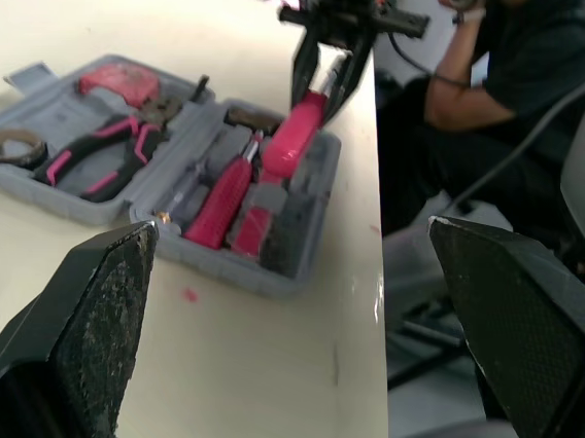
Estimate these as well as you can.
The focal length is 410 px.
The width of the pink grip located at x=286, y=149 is 0.021 m.
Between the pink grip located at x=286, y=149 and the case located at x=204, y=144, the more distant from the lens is the case.
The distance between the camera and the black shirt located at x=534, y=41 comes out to 0.829 m.
